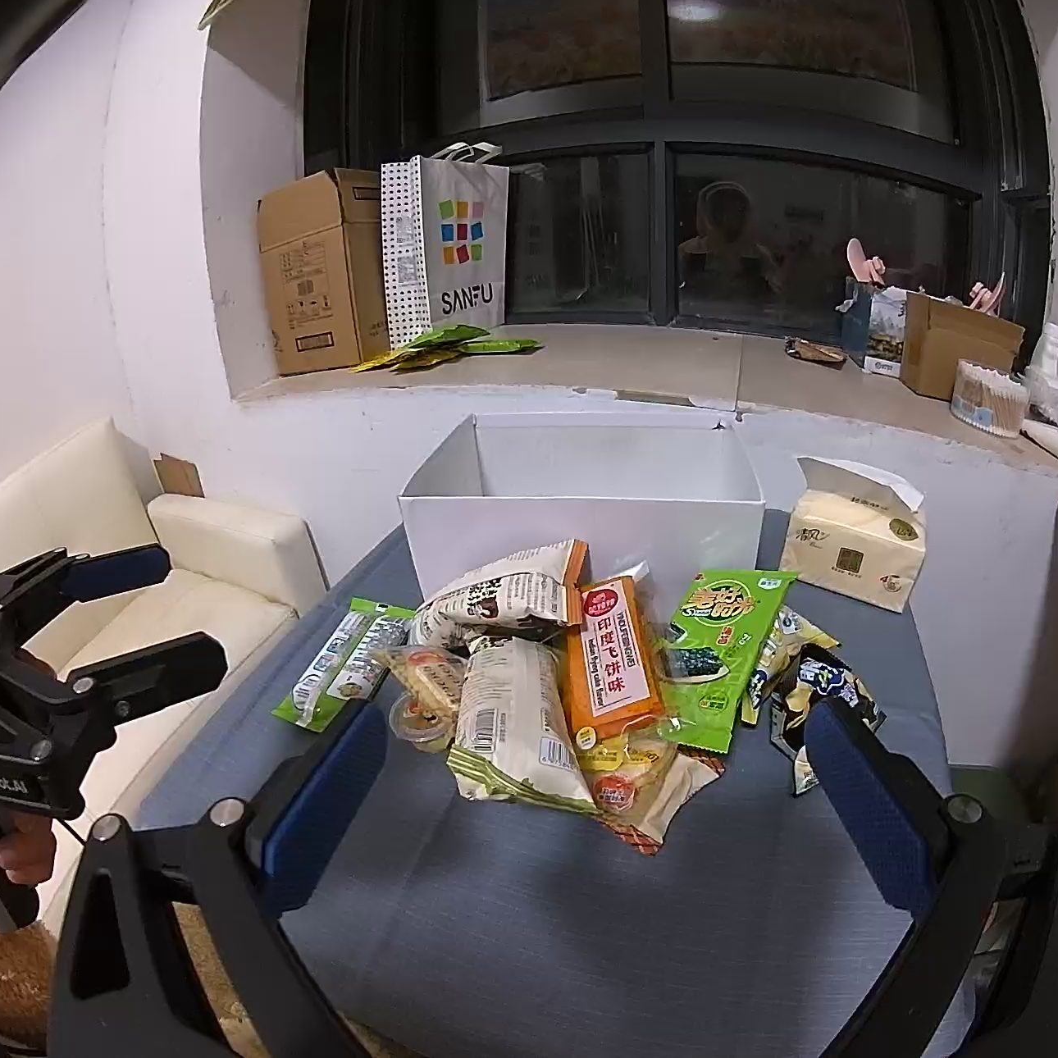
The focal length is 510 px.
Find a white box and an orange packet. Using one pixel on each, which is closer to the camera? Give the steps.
White box: at (611, 467), depth ≈ 56.9 cm
Orange packet: at (611, 686), depth ≈ 30.0 cm
Compare the depths: 30.0 < 56.9
Answer: orange packet
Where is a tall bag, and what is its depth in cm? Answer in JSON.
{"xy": [443, 208], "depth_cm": 77.9}
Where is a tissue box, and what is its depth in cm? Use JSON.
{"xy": [857, 522], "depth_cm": 41.2}
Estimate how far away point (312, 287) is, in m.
0.740
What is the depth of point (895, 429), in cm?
49.2
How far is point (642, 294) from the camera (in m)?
1.008
